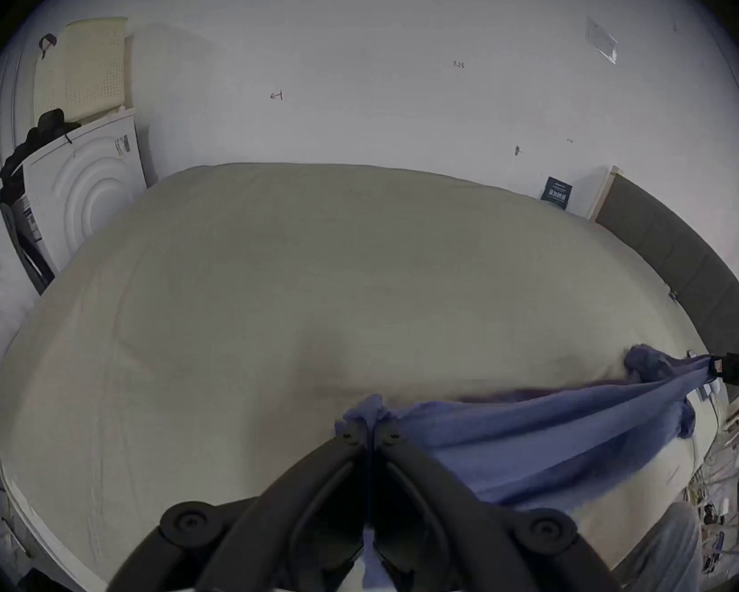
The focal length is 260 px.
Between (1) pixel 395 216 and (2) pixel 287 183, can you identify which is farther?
(2) pixel 287 183

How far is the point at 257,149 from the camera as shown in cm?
84.5

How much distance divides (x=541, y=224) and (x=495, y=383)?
67.2 cm

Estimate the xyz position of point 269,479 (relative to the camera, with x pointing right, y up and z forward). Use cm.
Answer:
(-8.0, -14.4, 15.6)

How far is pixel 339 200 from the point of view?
0.565 m

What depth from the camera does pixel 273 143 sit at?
2.757ft

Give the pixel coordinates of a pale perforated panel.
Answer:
(80,68)

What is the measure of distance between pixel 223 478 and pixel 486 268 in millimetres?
457

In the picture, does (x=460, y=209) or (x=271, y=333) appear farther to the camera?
(x=460, y=209)

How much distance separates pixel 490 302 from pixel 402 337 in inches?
6.21

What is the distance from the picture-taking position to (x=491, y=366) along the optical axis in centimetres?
25.6

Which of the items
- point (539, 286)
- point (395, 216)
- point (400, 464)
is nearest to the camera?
point (400, 464)

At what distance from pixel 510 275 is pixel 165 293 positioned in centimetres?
55.3

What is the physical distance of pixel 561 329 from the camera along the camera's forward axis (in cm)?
31.9

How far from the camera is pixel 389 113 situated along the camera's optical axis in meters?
0.792

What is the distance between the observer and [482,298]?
0.346 m

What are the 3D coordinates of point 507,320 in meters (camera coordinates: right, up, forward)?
(0.189, -0.032, 0.316)

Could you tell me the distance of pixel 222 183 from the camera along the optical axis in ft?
2.128
